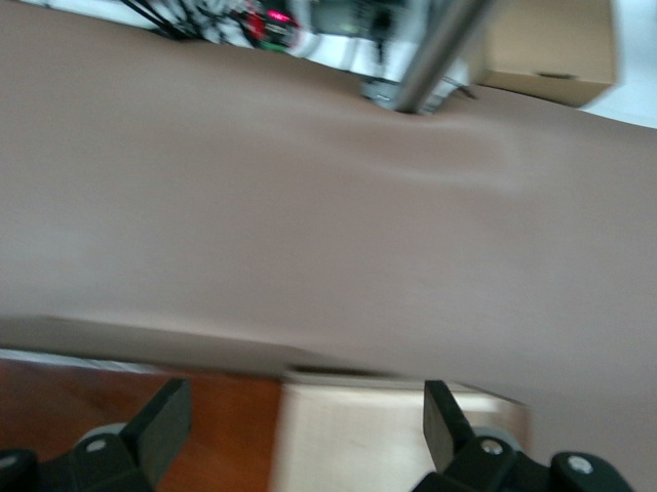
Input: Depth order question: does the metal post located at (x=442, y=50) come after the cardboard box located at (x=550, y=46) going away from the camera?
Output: No.
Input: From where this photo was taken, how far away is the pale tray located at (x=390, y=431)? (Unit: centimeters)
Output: Roughly 33.0 centimeters.
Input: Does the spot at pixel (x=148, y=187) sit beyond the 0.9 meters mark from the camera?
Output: No.
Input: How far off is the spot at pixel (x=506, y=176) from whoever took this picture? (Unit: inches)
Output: Roughly 19.5 inches.
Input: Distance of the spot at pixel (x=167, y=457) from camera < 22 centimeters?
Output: Yes.
